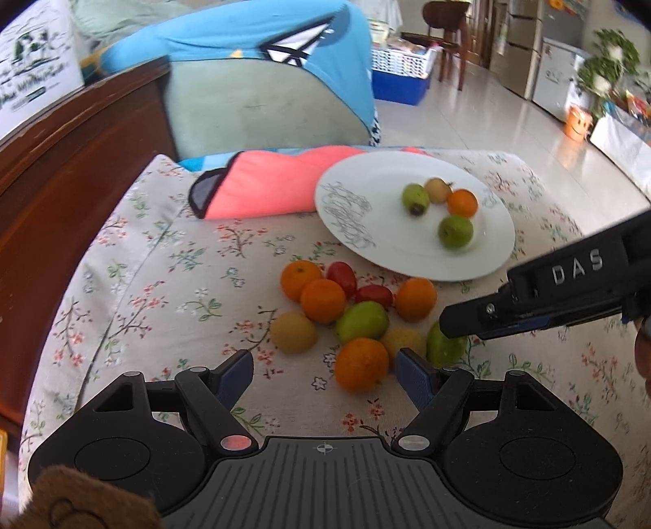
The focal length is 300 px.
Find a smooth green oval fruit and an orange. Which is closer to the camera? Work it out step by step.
Smooth green oval fruit: pixel (365, 320), depth ≈ 19.0 cm
Orange: pixel (362, 360), depth ≈ 16.9 cm
Comparison: 16.9 < 19.0
Answer: orange
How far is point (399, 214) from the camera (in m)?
0.29
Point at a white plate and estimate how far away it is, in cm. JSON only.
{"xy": [358, 201], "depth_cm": 29.6}
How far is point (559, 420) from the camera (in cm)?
5.6
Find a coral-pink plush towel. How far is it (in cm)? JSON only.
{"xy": [258, 182], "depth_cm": 30.1}
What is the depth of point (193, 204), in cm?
33.1
